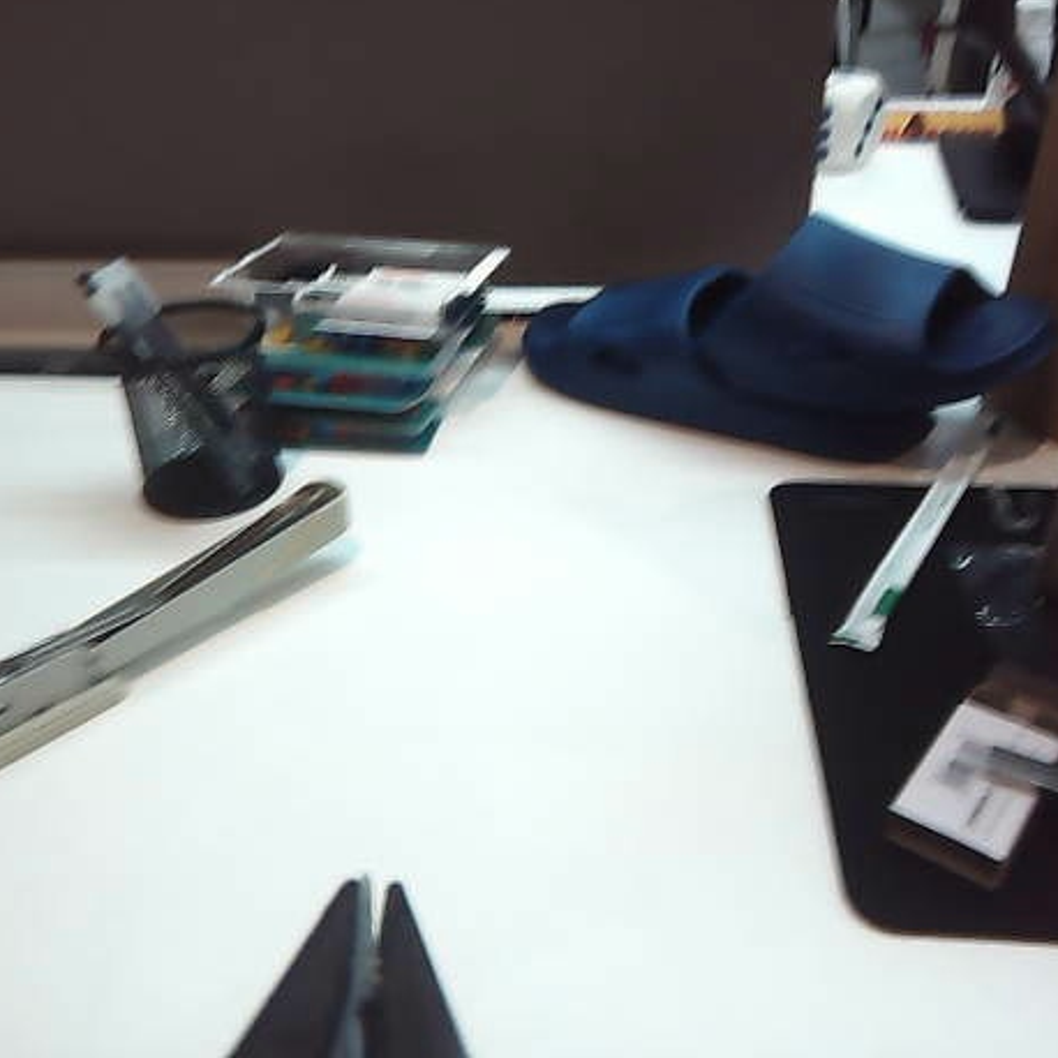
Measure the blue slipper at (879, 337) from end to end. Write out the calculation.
Real size ≈ 14.2 cm
Edges: (747, 290), (1001, 382)
Size in pixels = √((1001 - 747)² + (382 - 290)²) = 270 px
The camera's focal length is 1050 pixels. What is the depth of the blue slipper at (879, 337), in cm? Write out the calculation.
Depth = focal length · real size / size in pixels = 1050 · 14.2 / 270 = 55.2 cm
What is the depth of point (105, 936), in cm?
36.3
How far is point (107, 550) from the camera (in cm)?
57.4
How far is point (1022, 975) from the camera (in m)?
0.332
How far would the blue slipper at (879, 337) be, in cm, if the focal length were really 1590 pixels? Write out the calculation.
Depth = focal length · real size / size in pixels = 1590 · 14.2 / 270 = 83.6 cm
